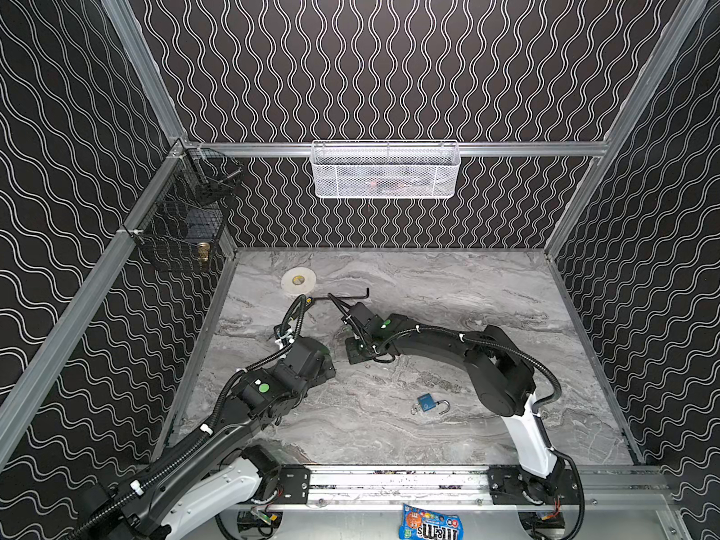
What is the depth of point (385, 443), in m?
0.820
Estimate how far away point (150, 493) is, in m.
0.414
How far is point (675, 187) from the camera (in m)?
0.736
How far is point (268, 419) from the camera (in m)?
0.533
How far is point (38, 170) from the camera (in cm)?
53.9
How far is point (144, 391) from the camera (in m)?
0.808
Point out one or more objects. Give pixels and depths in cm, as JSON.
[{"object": "blue padlock", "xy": [426, 402], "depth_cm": 87.4}, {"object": "white tape roll", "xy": [297, 281], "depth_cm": 112.9}, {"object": "white wire mesh basket", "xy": [382, 169], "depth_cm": 61.5}, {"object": "brass item in basket", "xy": [203, 247], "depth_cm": 82.6}, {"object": "M&M's candy bag", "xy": [416, 523], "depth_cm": 70.1}, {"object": "black wire basket", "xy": [180, 225], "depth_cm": 95.6}]
